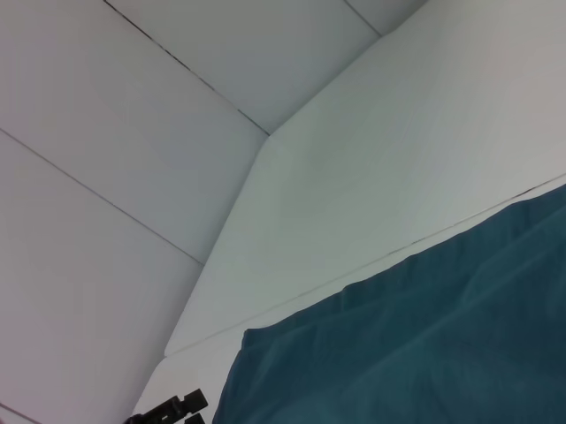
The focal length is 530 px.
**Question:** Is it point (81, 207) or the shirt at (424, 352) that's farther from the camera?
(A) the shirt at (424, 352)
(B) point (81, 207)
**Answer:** B

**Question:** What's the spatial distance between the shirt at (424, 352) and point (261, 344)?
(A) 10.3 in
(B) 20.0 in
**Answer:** A

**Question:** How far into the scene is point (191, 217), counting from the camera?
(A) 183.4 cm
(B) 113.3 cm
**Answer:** B

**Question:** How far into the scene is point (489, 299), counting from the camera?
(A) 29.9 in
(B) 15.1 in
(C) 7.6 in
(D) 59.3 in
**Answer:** B

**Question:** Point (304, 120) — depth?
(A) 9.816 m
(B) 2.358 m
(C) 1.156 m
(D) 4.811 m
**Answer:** C

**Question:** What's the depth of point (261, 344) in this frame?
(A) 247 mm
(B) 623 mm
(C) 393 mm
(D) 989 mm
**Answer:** B

